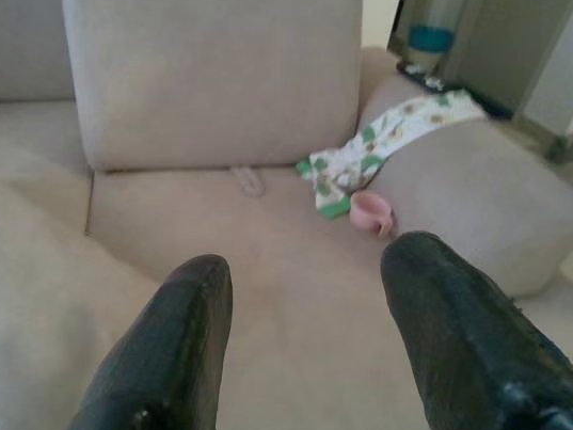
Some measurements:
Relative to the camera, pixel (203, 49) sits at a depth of 33.0 in.
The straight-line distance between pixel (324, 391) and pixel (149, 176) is 22.0 in.
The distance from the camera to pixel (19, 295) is 18.3 in.
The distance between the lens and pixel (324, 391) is 22.7 in.
